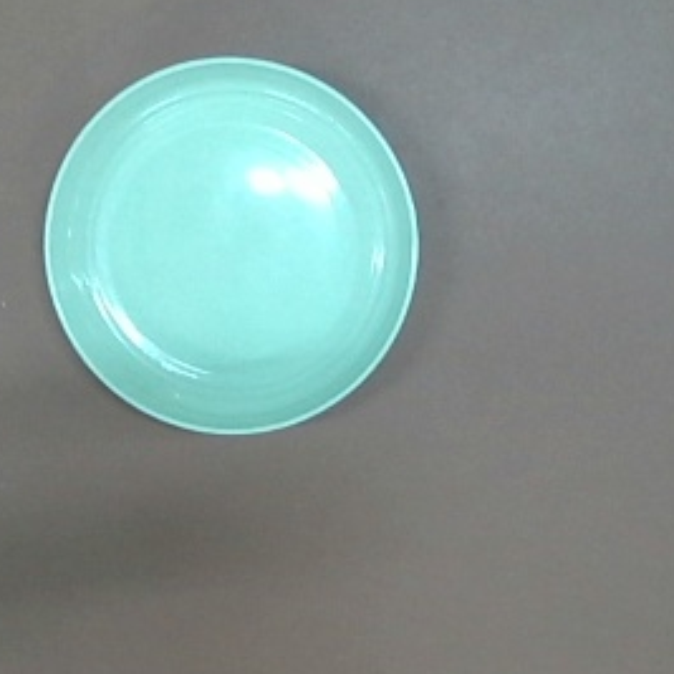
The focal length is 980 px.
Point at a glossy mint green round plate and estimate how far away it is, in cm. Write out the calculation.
Pixel: (230, 236)
Opposite edges: (232, 59), (232, 432)
Apparent span = 432 - 59 = 373 px
True span ≈ 19.6 cm
Distance from the camera = focal length · true span / apparent span = 980 · 19.6 / 373 = 51.5 cm
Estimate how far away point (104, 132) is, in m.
0.512
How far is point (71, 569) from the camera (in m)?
0.567
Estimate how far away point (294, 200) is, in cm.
52.9
